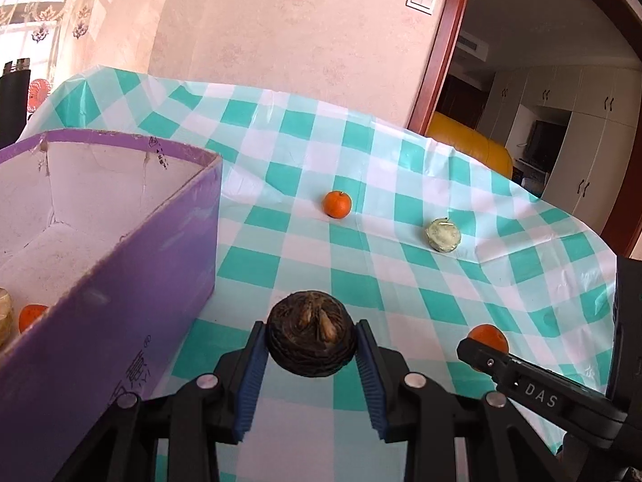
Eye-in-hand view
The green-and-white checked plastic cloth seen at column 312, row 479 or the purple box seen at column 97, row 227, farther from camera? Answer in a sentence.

Of the two, the green-and-white checked plastic cloth seen at column 312, row 479 and the purple box seen at column 97, row 227, the farther is the purple box.

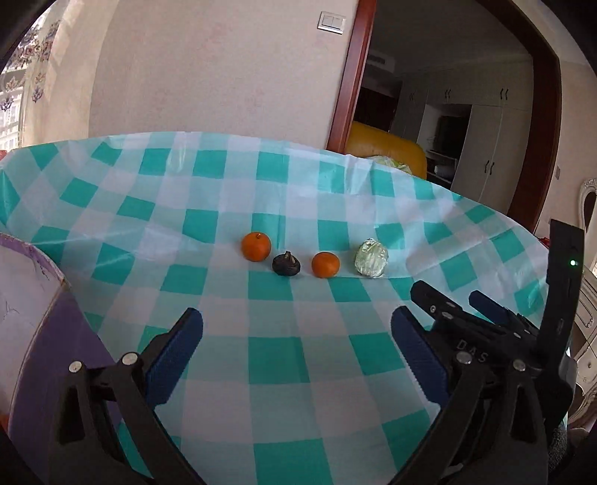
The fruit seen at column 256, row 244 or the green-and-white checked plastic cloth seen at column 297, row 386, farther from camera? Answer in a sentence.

Of the two, the fruit seen at column 256, row 244 and the green-and-white checked plastic cloth seen at column 297, row 386, the farther is the fruit.

